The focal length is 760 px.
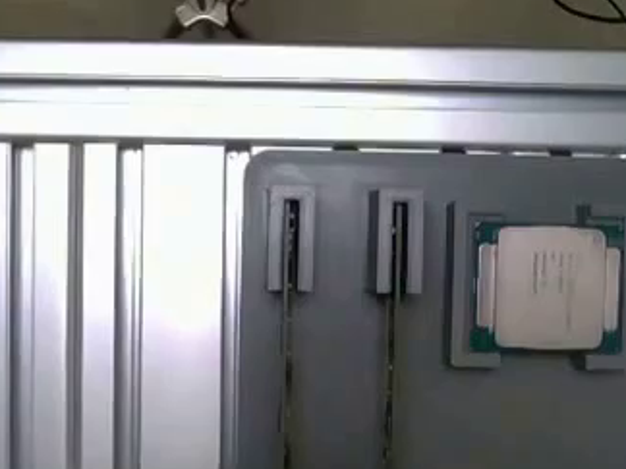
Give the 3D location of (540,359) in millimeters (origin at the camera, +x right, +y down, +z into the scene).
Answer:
(81, 45, 276)

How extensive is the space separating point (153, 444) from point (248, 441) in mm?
35

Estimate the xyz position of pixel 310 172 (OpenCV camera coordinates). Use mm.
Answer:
(-2, -22, 273)

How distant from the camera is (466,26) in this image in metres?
1.177

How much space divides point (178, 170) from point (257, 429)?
9.8cm

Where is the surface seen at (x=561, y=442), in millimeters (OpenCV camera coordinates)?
(89, 75, 276)

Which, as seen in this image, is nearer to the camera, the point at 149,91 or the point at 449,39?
the point at 149,91

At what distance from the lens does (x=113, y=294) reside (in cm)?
27.1

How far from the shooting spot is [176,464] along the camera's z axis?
10.60 inches

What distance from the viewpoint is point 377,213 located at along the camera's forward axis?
254 mm

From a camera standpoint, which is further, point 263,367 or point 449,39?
point 449,39

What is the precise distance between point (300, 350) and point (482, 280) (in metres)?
0.067

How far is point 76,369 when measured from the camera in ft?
0.884

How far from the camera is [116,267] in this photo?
0.273m

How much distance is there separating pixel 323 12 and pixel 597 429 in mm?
968

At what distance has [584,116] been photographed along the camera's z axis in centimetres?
29.0

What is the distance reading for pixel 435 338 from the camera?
273 millimetres

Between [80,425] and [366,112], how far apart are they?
0.507 feet

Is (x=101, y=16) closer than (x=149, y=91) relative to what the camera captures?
No

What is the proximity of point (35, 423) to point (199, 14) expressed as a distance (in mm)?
538

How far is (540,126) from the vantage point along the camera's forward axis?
0.288 metres
